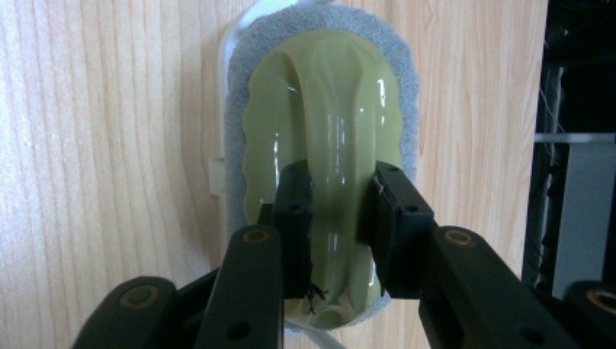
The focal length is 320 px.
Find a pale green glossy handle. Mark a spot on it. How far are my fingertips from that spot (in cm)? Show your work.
Where the fingertips would meet: at (332, 192), depth ≈ 11.2 cm
Pale green glossy handle: at (324, 117), depth ≈ 9.1 cm
Forward = object depth − fingertip depth = 9.1 − 11.2 = -2.1 cm
Right of the fingertips ≈ -0.4 cm
Down from the fingertips ≈ -2.3 cm
Total distance = √(forward² + right² + down²) = √((-2.1)² + (-0.4)² + (-2.3)²) = 3.1 cm
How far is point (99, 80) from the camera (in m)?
0.128
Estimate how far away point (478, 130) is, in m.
0.282
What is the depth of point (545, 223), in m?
1.734
